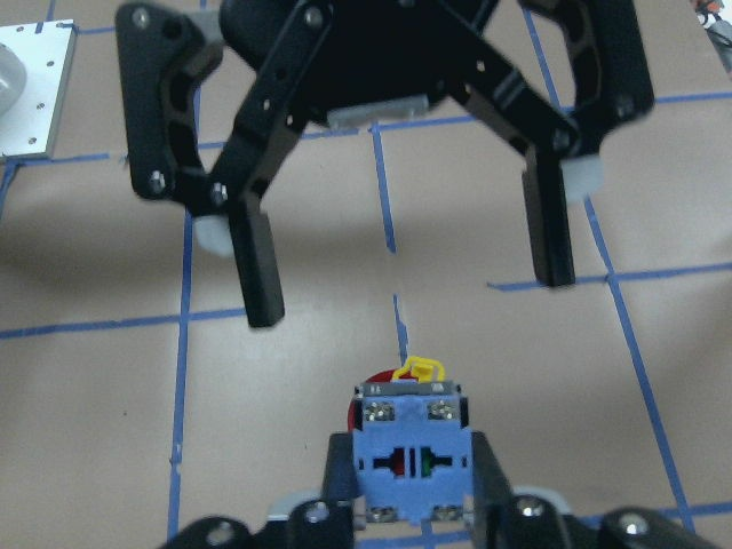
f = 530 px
Depth to the spot at pixel 380,70, please. Answer in inches. Roughly is fine.
Somewhere near 6 inches.
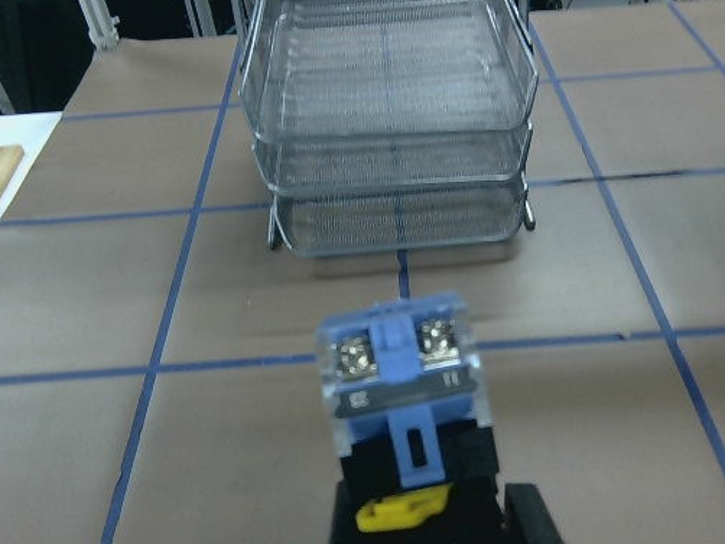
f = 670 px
Depth to the spot at pixel 367,233, please. Answer in inches. Roughly is fine.
Somewhere near 29 inches.
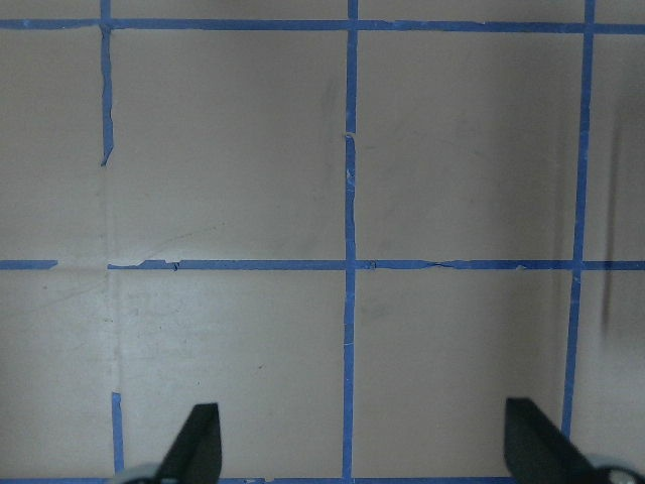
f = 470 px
Depth to the spot at pixel 264,98, please. Answer in inches. Roughly is fine.
Somewhere near 18 inches.
